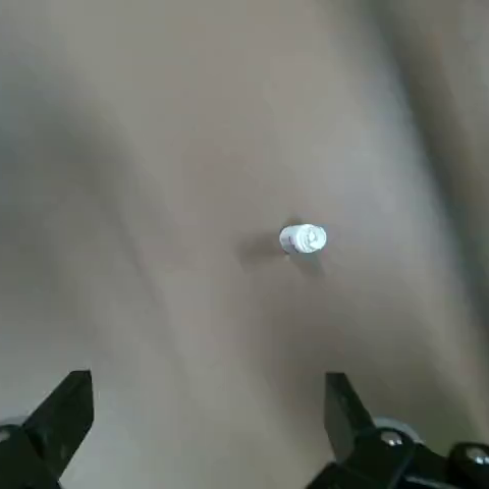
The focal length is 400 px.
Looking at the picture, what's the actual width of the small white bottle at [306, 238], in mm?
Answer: roughly 32 mm
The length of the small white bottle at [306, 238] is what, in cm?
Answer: It measures roughly 5.8 cm.
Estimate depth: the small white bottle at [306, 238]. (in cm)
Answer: Its depth is about 44.9 cm.
